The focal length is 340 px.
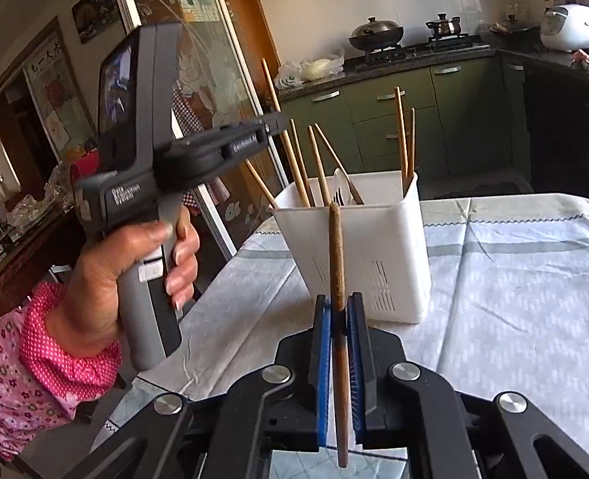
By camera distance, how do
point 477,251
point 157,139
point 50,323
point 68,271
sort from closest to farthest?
point 157,139, point 50,323, point 477,251, point 68,271

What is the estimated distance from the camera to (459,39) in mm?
1562

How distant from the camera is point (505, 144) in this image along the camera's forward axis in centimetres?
161.7

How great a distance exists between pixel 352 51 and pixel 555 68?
1.394 meters

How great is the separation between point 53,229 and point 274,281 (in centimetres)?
147.4

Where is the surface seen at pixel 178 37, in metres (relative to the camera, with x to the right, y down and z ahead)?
(-0.072, -0.118, 0.171)

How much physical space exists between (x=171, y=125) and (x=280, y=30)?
2233 millimetres

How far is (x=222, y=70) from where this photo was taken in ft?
4.532

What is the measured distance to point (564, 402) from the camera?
0.673 feet

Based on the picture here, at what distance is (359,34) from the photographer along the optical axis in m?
1.624

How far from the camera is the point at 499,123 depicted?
5.106 feet

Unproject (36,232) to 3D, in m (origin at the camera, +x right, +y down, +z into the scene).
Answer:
(-1.340, -0.019, 1.410)

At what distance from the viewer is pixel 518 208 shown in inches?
17.41

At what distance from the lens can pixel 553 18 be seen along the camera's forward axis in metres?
0.921

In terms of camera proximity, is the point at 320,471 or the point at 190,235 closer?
the point at 190,235

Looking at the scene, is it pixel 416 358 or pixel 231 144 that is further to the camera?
pixel 416 358

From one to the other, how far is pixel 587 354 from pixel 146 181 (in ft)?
1.270

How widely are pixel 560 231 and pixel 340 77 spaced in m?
1.514

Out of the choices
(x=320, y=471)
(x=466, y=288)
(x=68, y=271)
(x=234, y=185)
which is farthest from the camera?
(x=68, y=271)

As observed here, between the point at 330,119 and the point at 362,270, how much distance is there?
1568 millimetres

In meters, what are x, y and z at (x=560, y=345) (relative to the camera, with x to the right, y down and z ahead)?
(0.255, 0.108, 0.250)

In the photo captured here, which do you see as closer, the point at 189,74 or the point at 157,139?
the point at 157,139

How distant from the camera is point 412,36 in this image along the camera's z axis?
183.1cm
